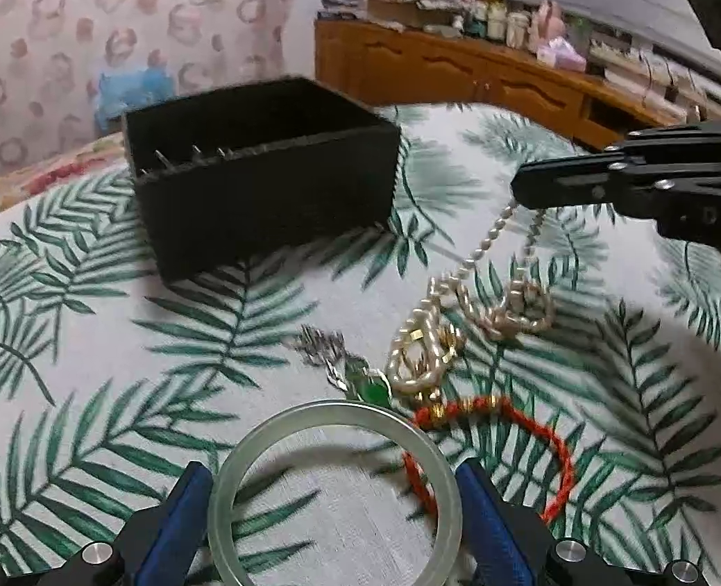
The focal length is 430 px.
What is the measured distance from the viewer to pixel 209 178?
16.7 cm

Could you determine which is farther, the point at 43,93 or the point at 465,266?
the point at 43,93

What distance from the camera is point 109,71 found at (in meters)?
1.535

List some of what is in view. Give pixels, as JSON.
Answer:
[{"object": "white pearl bead necklace", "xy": [464, 307]}]

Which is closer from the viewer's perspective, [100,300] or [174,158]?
[100,300]

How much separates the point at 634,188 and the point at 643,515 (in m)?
0.119

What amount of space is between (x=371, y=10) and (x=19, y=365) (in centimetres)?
201.0

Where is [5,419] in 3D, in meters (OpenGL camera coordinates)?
(-0.147, -0.047, -0.126)

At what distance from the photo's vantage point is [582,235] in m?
0.252

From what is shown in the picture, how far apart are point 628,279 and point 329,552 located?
0.223m

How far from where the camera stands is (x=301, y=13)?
1902 millimetres

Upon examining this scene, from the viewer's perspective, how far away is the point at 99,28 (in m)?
1.383

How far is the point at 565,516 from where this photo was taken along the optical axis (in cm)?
11.8

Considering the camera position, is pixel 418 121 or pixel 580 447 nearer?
pixel 580 447

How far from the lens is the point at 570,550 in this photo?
0.067m

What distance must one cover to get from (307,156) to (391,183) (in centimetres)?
5.3

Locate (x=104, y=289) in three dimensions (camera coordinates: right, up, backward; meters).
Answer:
(-0.127, 0.006, -0.186)

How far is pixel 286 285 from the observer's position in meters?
0.192
